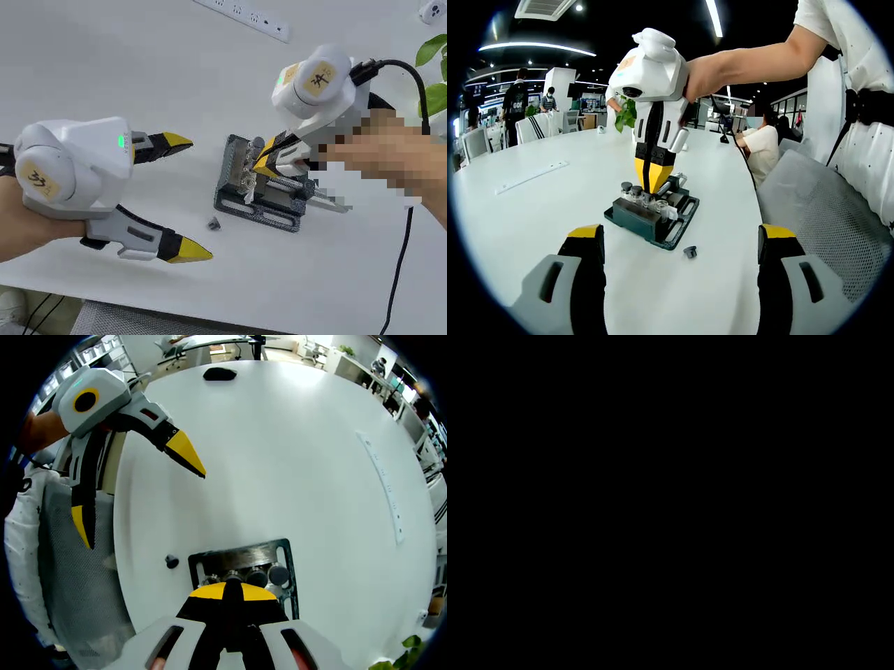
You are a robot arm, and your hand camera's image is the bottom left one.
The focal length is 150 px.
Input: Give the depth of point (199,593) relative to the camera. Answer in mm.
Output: 83 millimetres
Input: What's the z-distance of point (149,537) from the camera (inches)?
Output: 8.0 inches
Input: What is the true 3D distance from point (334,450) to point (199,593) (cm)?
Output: 31.8 centimetres
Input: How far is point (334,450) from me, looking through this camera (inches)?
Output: 8.7 inches
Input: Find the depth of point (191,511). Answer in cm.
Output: 20.8 centimetres
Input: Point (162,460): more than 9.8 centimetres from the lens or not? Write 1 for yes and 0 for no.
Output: 1
